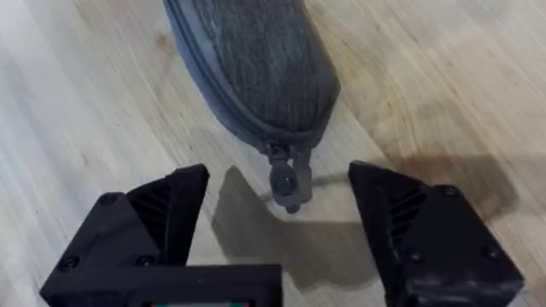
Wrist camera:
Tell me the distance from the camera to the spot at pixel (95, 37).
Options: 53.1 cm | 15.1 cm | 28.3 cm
28.3 cm
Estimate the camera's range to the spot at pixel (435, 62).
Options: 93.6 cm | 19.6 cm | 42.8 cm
19.6 cm
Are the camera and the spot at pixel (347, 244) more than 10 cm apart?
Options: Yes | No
Yes
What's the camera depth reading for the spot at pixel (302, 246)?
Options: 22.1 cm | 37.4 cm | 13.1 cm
22.1 cm
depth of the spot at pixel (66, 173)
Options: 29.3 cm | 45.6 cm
29.3 cm
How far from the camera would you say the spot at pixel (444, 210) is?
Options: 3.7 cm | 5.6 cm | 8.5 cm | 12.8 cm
12.8 cm
